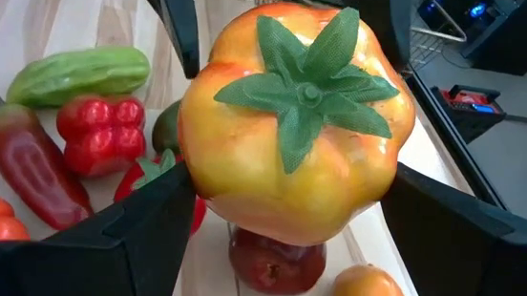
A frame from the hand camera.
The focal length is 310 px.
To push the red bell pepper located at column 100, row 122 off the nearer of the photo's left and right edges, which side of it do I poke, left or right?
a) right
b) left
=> a
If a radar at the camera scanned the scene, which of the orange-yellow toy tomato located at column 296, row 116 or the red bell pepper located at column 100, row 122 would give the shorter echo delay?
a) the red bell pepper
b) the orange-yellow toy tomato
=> b
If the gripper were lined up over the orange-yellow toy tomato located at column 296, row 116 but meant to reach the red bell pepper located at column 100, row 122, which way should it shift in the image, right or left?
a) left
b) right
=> a
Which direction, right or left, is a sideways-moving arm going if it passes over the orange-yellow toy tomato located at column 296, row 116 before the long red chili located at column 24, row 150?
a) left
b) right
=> a
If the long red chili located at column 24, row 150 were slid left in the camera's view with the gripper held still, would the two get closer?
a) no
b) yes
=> a
